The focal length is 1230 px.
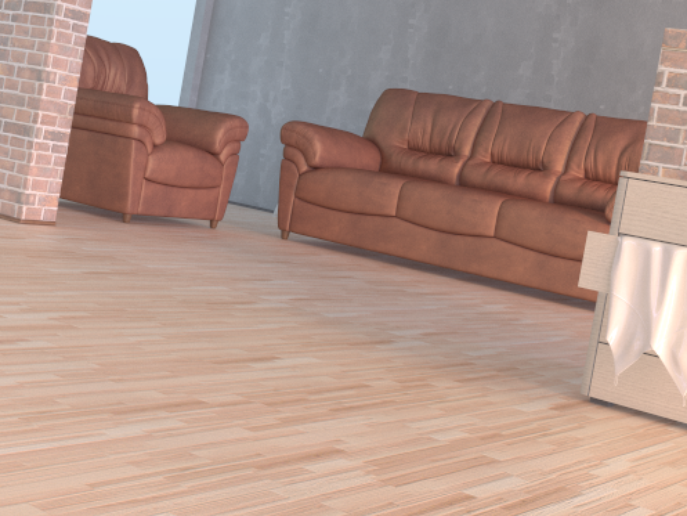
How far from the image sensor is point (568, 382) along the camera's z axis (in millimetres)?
3570

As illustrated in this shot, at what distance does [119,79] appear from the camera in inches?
260

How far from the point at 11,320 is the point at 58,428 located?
0.94m

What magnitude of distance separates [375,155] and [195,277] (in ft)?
9.45

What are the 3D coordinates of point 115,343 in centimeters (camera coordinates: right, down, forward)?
(-54, 20, 288)

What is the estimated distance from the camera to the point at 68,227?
5.29m

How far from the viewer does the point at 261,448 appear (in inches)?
85.7

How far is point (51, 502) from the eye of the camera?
1673 mm

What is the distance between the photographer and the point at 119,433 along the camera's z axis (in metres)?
2.09

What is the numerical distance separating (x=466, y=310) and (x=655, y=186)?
1.79 meters

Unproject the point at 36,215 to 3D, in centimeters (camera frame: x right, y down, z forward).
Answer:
(-131, -18, 516)

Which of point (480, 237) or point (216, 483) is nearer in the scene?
point (216, 483)

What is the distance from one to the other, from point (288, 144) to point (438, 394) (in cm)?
385

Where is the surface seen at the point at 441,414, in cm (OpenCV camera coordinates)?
(22, 35, 278)

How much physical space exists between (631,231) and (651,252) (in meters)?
0.27

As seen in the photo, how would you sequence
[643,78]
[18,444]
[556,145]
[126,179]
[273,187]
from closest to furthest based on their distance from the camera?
[18,444]
[126,179]
[556,145]
[643,78]
[273,187]

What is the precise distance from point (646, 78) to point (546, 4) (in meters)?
0.82

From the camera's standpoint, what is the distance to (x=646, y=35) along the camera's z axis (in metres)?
7.44

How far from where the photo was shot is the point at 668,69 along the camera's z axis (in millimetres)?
3639

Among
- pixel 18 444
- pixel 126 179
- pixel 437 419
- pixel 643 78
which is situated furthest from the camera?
pixel 643 78

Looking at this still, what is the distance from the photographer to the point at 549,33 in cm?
777

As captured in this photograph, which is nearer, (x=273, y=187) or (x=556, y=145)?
(x=556, y=145)

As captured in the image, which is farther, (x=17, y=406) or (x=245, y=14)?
(x=245, y=14)
